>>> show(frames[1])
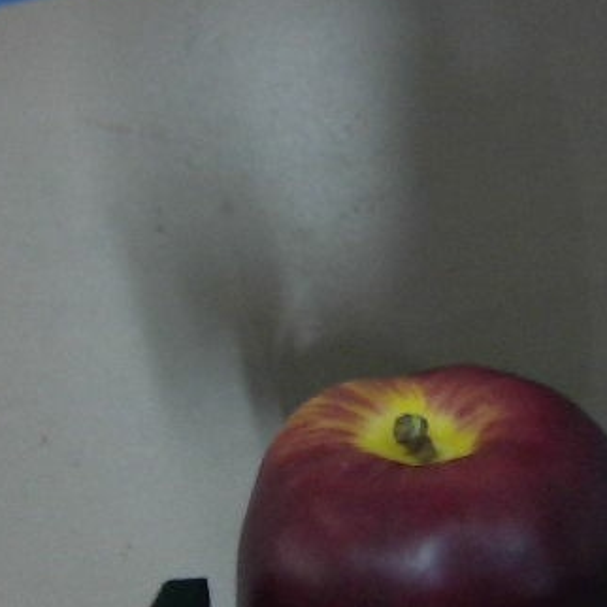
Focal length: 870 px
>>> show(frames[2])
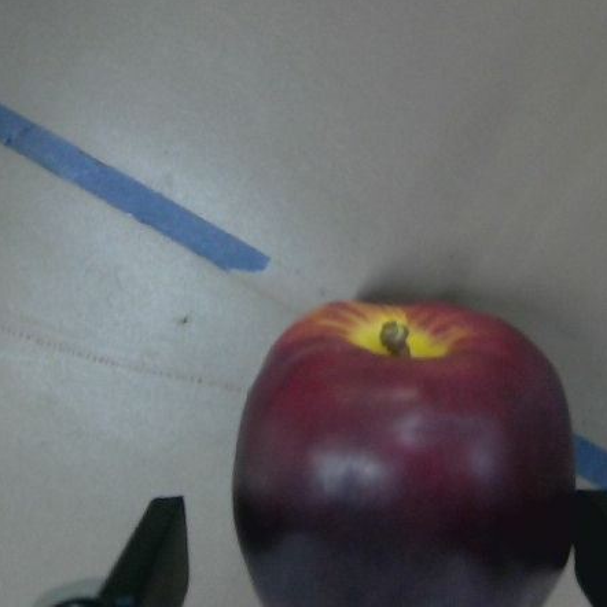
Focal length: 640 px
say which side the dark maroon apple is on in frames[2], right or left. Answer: right
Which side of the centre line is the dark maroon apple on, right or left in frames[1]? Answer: right
